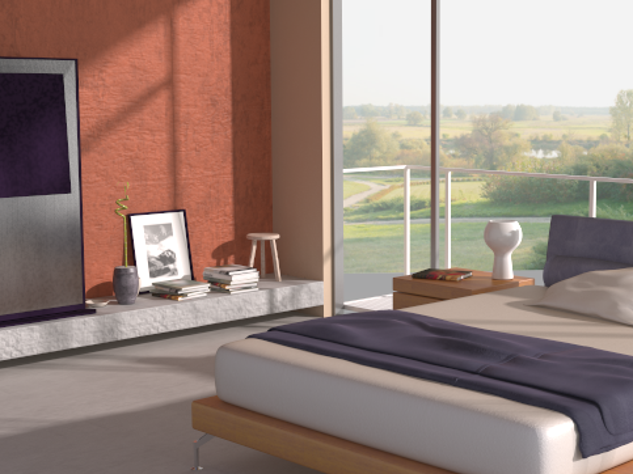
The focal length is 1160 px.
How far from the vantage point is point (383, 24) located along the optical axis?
2507 cm

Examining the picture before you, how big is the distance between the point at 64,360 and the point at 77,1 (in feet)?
7.62

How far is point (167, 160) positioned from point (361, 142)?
56.6 ft

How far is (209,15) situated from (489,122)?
17.6 m

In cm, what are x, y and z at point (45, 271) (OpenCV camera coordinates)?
(-163, 21, 724)

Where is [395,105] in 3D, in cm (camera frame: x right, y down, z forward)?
(172, -288, 2530)

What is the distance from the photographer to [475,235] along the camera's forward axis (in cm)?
2570

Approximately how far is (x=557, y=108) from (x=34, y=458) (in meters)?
21.4

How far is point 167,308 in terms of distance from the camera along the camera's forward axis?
7708mm

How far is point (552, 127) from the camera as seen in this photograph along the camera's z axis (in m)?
25.4

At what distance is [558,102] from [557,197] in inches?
82.9

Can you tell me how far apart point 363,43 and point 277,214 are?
16.7 m

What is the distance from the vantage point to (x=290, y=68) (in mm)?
8651

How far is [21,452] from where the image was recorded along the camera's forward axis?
18.1 feet

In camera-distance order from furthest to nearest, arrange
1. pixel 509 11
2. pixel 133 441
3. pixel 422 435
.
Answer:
pixel 509 11, pixel 133 441, pixel 422 435

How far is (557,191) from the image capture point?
25622mm

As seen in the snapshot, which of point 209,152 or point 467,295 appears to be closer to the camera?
point 467,295

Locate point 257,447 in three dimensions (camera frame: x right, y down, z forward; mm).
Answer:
(-238, 866, 4848)

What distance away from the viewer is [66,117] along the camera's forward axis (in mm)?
7304

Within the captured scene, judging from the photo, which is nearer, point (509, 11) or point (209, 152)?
point (209, 152)

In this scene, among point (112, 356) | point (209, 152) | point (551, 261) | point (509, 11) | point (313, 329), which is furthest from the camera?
point (509, 11)

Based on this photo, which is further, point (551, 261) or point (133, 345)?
point (133, 345)

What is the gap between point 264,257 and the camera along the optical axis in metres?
8.72
